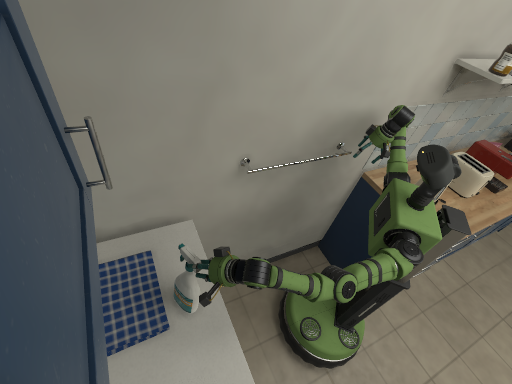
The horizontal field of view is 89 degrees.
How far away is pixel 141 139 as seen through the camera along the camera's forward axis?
34.56 inches

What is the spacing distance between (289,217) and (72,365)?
1.55 m

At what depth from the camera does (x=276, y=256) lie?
2130 millimetres

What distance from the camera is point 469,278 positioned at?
2.42 m

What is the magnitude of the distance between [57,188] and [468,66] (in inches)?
67.85

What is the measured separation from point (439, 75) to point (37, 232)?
5.697ft

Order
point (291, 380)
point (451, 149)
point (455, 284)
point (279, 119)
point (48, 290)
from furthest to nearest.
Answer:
1. point (455, 284)
2. point (451, 149)
3. point (291, 380)
4. point (279, 119)
5. point (48, 290)

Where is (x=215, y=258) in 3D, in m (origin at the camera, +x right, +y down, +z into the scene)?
(-0.110, 0.181, 0.709)

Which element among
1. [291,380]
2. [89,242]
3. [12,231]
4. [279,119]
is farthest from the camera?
[291,380]

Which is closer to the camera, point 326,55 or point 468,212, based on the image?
point 326,55

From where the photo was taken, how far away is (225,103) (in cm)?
92.1

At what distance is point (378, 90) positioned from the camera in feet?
4.04

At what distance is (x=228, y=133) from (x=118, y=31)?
18.65 inches

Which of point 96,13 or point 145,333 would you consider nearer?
point 96,13

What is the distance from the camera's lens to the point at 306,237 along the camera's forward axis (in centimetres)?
214.2

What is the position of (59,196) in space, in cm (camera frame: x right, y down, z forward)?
(-26.3, 0.6, 34.8)

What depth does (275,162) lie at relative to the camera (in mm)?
1276

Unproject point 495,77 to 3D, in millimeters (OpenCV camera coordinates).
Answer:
(1105, -528, 1201)

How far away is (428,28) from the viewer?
1.09 meters

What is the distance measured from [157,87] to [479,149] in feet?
7.05

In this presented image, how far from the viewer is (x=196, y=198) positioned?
1210 mm

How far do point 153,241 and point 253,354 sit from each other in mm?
1101

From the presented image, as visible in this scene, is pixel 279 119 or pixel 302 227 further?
pixel 302 227
